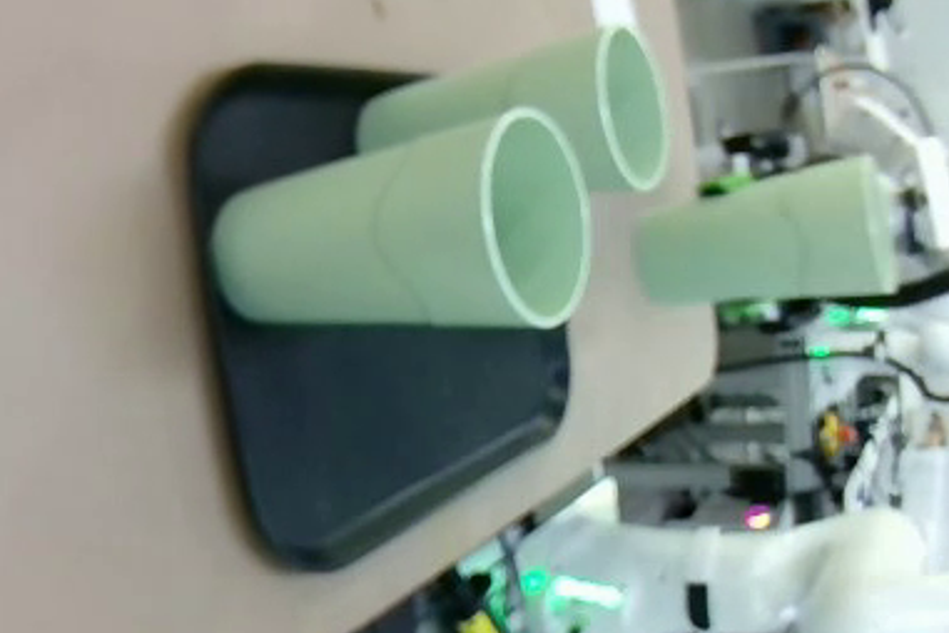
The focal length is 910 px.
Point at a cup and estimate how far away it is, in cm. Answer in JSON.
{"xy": [596, 83], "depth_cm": 40.2}
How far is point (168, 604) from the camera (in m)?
0.391
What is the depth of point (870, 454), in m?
2.222
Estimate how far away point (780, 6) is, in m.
3.546
